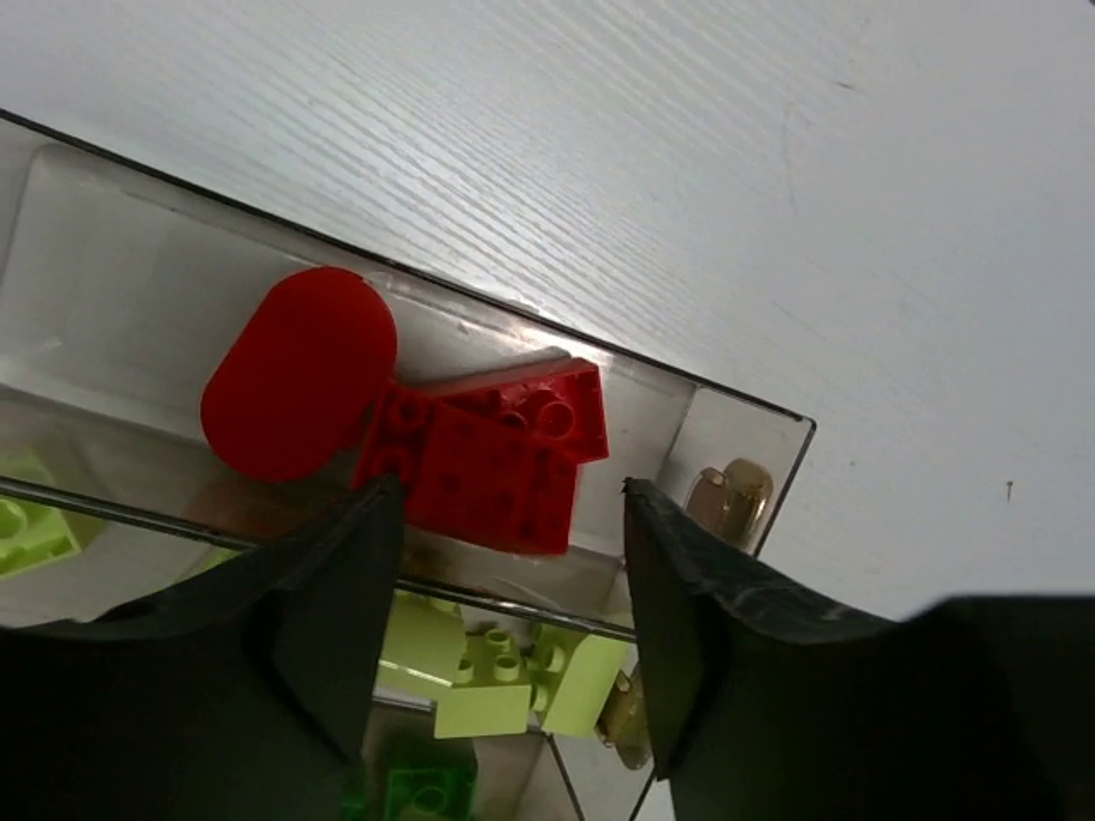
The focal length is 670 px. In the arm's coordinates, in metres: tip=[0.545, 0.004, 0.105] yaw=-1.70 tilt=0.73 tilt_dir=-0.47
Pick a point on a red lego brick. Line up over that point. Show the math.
Red lego brick: at (485, 483)
Spot straight below the gripper: (475, 449)
Error right in the picture ~ 0.001 m
Error up in the picture ~ -0.009 m
Picture right, in the arm's axes = (cos(yaw), sin(yaw)) = (cos(-1.70), sin(-1.70)) = (-0.129, -0.992)
Picture up, in the arm's axes = (-sin(yaw), cos(yaw)) = (0.992, -0.129)
Move = error right * picture right + error up * picture up = 0.001 * (-0.129, -0.992) + (-0.009) * (0.992, -0.129) = (-0.009, 0.000) m
Target = tip + move = (0.545, 0.004) + (-0.009, 0.000) = (0.536, 0.004) m
Distance to move = sqrt((-0.009)**2 + 0.000**2) = 0.009 m
Lined up to begin with (within 0.02 m)? 0.009 < 0.02, so yes
